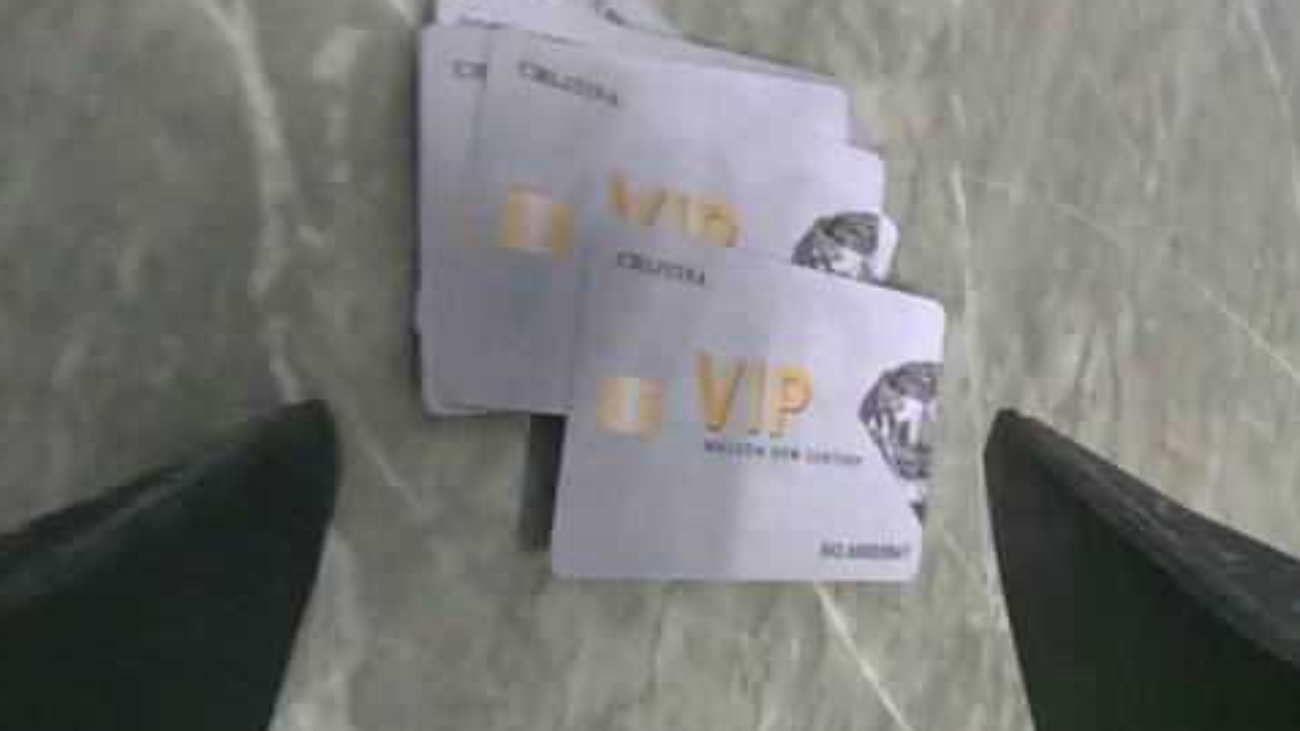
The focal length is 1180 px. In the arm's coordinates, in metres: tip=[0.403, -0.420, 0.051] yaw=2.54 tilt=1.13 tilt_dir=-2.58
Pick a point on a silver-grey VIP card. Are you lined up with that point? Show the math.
Silver-grey VIP card: pixel (749, 452)
Spot straight below the gripper: (513, 429)
Gap right in the image ≈ 0.045 m
Gap up in the image ≈ -0.004 m
Image right, in the arm's axes = (cos(yaw), sin(yaw)) = (cos(2.54), sin(2.54)) = (-0.824, 0.566)
Image up, in the arm's axes = (-sin(yaw), cos(yaw)) = (-0.566, -0.824)
Move = gap right × image right + gap up × image up = 0.045 × (-0.824, 0.566) + (-0.004) × (-0.566, -0.824) = (-0.035, 0.029) m
Goal = tip + move = (0.403, -0.420) + (-0.035, 0.029) = (0.368, -0.391) m
Distance to move = √((-0.035)² + 0.029²) = 0.045 m
Lined up (within 0.02 m)? 0.045 ≥ 0.02, so no
